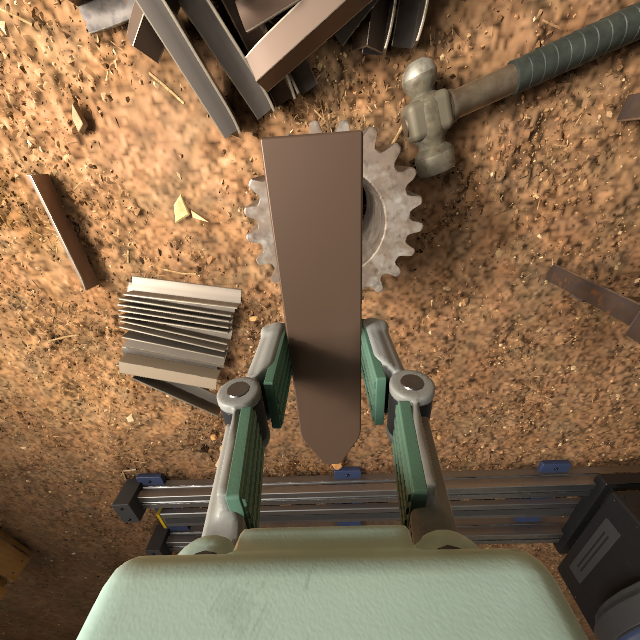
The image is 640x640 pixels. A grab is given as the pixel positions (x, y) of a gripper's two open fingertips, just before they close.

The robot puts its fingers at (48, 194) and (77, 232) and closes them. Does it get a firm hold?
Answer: No

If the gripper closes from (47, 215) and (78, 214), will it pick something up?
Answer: Yes

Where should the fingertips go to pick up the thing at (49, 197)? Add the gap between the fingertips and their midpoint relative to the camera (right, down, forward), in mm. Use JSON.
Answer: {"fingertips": [[42, 205], [83, 222]], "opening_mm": 51, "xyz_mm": [-340, -140, 388]}

